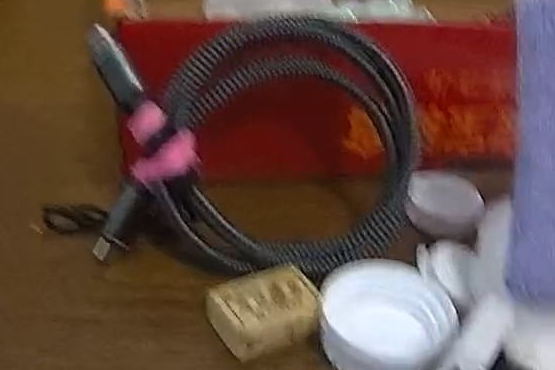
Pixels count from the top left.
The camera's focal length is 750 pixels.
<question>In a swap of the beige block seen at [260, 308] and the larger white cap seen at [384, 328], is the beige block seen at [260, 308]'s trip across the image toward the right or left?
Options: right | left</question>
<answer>right</answer>
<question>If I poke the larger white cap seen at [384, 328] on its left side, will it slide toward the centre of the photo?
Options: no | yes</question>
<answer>no</answer>
